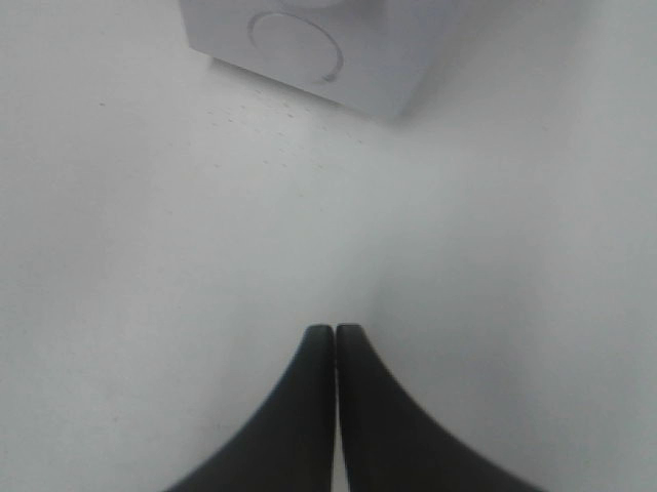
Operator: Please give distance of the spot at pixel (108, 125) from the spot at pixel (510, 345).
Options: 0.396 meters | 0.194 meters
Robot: 0.194 meters
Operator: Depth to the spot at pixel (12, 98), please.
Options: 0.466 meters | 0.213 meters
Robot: 0.213 meters
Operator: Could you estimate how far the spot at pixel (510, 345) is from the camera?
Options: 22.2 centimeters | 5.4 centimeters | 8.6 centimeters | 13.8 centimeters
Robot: 22.2 centimeters
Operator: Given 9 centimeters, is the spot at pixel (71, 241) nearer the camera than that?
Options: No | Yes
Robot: No
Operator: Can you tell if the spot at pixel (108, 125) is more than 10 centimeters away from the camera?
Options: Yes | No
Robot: Yes
